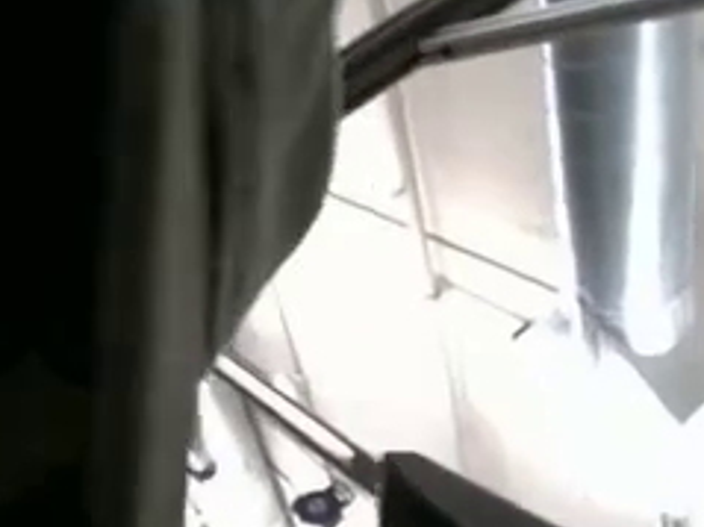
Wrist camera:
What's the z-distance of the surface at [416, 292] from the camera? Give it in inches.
156.1
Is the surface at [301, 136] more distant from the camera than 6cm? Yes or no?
yes
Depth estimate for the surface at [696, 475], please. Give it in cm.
284.1
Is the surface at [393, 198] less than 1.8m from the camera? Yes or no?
no
